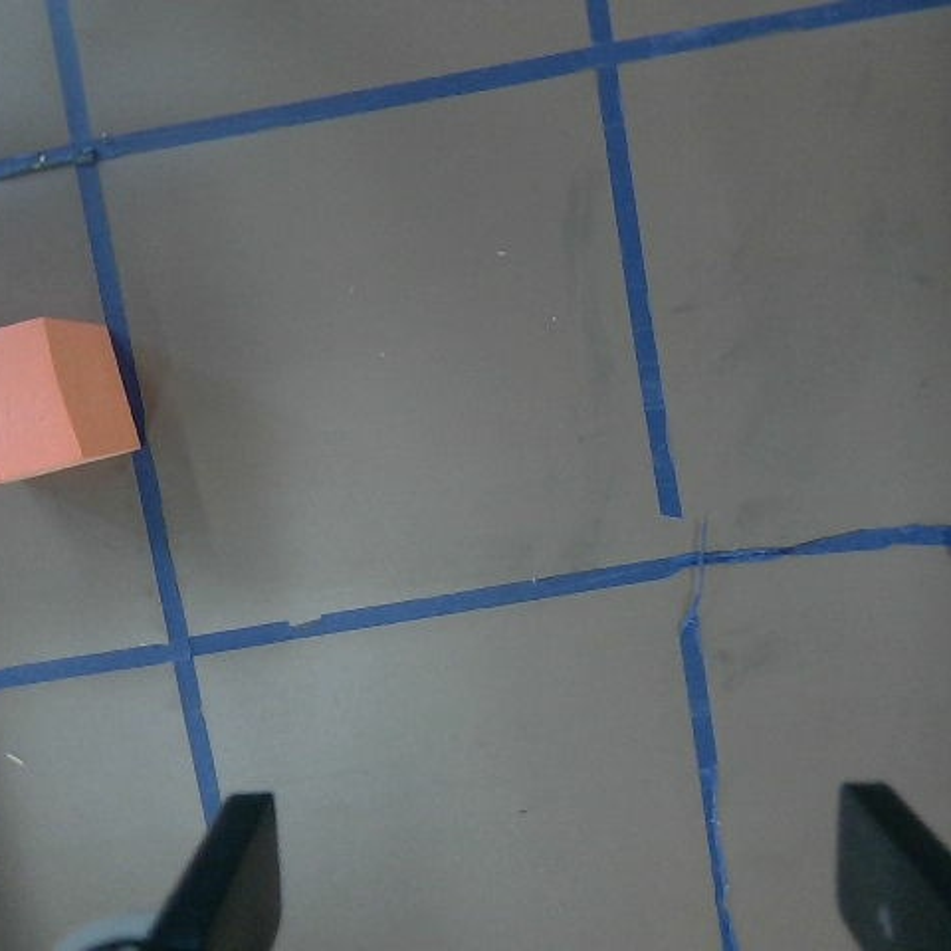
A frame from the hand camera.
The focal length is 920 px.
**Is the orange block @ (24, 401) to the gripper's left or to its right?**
I'd say left.

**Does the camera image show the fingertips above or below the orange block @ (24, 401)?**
In the camera image, the fingertips are below the orange block @ (24, 401).

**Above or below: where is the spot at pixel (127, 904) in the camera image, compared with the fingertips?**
The spot at pixel (127, 904) appears below the fingertips in the camera image.

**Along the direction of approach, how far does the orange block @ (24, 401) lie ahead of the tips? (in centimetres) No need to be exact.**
22 cm more.

